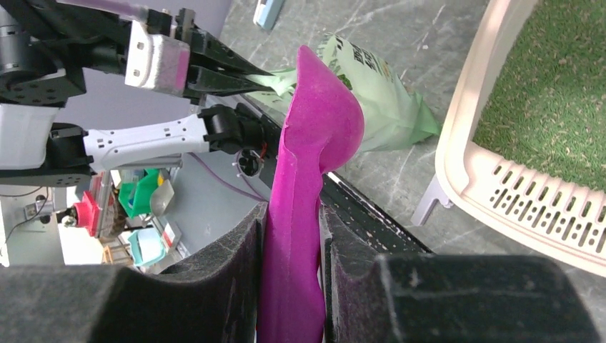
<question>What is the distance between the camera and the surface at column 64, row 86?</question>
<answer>About 299 millimeters.</answer>
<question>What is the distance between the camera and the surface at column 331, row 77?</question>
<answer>About 179 millimeters.</answer>
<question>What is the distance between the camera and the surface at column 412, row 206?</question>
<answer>About 498 millimeters.</answer>
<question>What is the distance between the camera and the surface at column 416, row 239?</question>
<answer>About 501 millimeters.</answer>
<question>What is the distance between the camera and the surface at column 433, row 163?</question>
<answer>About 475 millimeters.</answer>
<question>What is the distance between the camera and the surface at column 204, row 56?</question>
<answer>About 289 millimeters.</answer>
